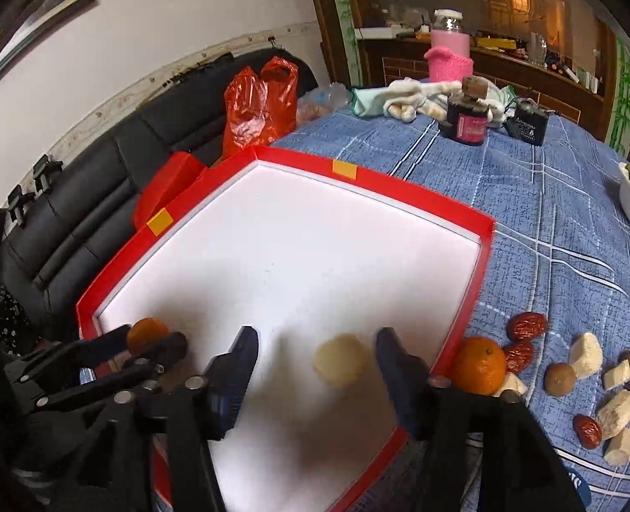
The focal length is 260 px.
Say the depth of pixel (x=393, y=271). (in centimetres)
17.0 cm
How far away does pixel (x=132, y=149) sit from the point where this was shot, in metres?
0.752 m
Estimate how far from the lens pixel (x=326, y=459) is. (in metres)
0.104 m
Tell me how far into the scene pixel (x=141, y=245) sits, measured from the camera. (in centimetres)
21.4 cm
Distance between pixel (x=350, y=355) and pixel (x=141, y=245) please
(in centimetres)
21.7 cm
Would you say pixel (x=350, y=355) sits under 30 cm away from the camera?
yep
